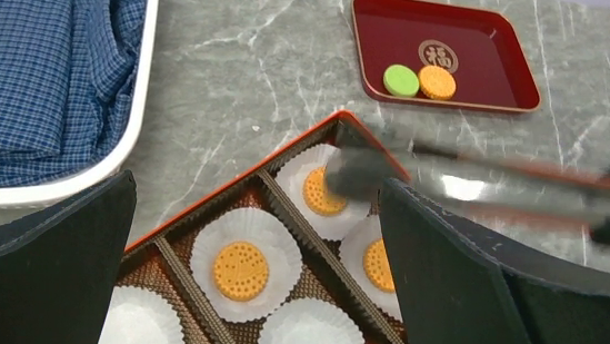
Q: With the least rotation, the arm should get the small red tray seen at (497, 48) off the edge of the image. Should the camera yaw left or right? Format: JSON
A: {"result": "left"}
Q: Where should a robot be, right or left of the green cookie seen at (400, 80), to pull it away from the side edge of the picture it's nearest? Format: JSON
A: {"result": "left"}
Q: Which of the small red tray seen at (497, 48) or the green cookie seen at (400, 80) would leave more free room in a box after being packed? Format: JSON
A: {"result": "the green cookie"}
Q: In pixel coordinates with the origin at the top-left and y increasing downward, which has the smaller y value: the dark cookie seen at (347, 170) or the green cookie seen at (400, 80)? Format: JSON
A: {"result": "the green cookie"}
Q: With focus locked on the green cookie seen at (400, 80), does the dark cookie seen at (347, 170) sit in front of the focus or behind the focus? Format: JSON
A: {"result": "in front of the focus"}
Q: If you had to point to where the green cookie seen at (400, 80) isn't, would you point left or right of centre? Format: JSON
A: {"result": "left"}
